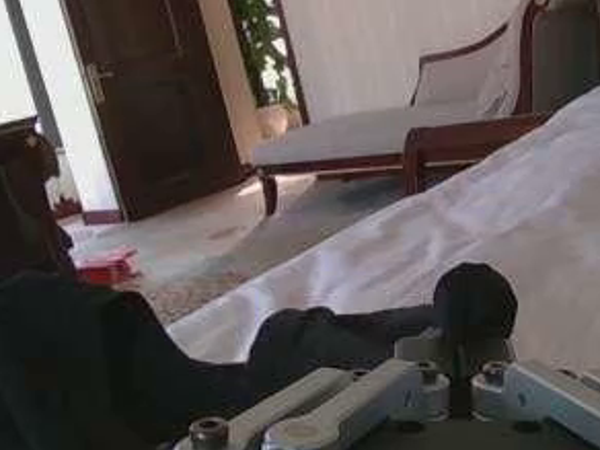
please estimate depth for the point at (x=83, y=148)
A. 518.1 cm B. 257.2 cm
A
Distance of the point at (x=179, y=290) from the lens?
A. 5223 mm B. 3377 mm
B
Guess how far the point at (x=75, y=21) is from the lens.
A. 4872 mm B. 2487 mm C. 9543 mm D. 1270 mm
A
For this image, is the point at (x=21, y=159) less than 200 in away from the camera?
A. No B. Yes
B
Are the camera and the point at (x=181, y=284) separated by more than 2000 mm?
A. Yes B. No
A
